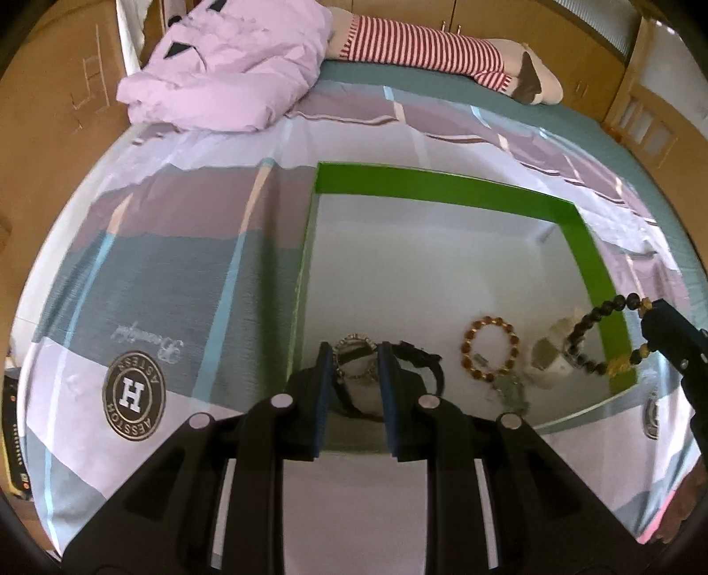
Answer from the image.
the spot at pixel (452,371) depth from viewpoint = 7.9 inches
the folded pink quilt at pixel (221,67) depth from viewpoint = 12.8 inches
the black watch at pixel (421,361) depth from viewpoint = 7.1 inches
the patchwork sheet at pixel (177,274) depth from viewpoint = 9.0 inches
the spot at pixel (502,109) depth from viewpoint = 21.1 inches
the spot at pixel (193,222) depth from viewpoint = 10.3 inches
